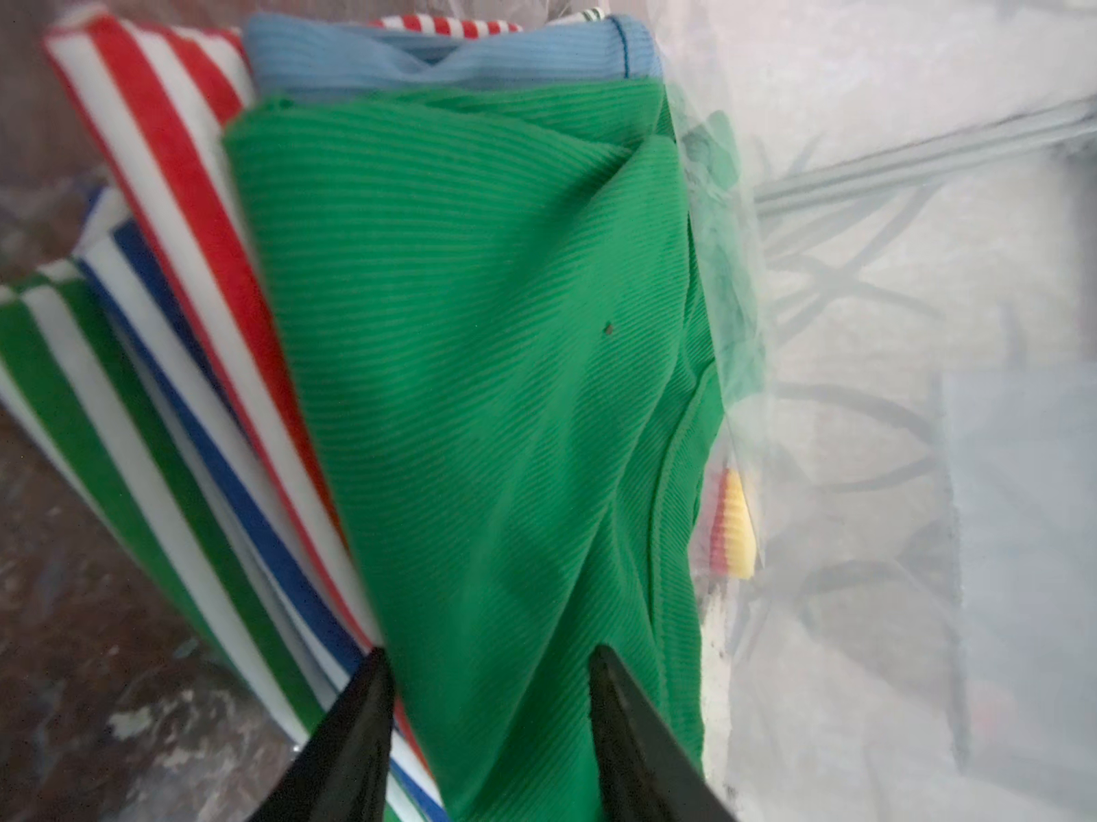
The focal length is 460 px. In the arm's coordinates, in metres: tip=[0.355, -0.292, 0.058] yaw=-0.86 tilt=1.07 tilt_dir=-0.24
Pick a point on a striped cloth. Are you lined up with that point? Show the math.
Striped cloth: pixel (119, 266)
Spot straight below the gripper: (351, 623)
Offset right in the image ≈ -0.057 m
Offset up in the image ≈ 0.067 m
Image right, in the arm's axes = (cos(yaw), sin(yaw)) = (cos(-0.86), sin(-0.86)) = (0.652, -0.758)
Image up, in the arm's axes = (-sin(yaw), cos(yaw)) = (0.758, 0.652)
Move = offset right × image right + offset up × image up = -0.057 × (0.652, -0.758) + 0.067 × (0.758, 0.652) = (0.014, 0.087) m
New position = tip + move = (0.355, -0.292) + (0.014, 0.087) = (0.369, -0.205) m
Length of the move = √(0.014² + 0.087²) = 0.088 m
Lined up (within 0.02 m)? 0.088 ≥ 0.02, so no
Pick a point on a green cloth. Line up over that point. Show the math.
Green cloth: pixel (472, 227)
Spot straight below the gripper: (351, 623)
Offset right in the image ≈ -0.015 m, after correcting for the viewing angle (in raw pixels, the point is right of the landing spot)
Offset up in the image ≈ 0.080 m
Image right, in the arm's axes = (cos(yaw), sin(yaw)) = (cos(-0.86), sin(-0.86)) = (0.652, -0.758)
Image up, in the arm's axes = (-sin(yaw), cos(yaw)) = (0.758, 0.652)
Move = offset right × image right + offset up × image up = -0.015 × (0.652, -0.758) + 0.080 × (0.758, 0.652) = (0.051, 0.064) m
New position = tip + move = (0.355, -0.292) + (0.051, 0.064) = (0.406, -0.228) m
Length of the move = √(0.051² + 0.064²) = 0.082 m
Lined up before moving (within 0.02 m)? 0.082 ≥ 0.02, so no
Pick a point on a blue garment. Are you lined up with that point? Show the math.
Blue garment: pixel (311, 61)
Spot straight below the gripper: (351, 623)
Offset right in the image ≈ -0.041 m
Offset up in the image ≈ 0.098 m
Image right, in the arm's axes = (cos(yaw), sin(yaw)) = (cos(-0.86), sin(-0.86)) = (0.652, -0.758)
Image up, in the arm's axes = (-sin(yaw), cos(yaw)) = (0.758, 0.652)
Move = offset right × image right + offset up × image up = -0.041 × (0.652, -0.758) + 0.098 × (0.758, 0.652) = (0.048, 0.095) m
New position = tip + move = (0.355, -0.292) + (0.048, 0.095) = (0.403, -0.197) m
Length of the move = √(0.048² + 0.095²) = 0.106 m
Lined up (within 0.02 m)? 0.106 ≥ 0.02, so no
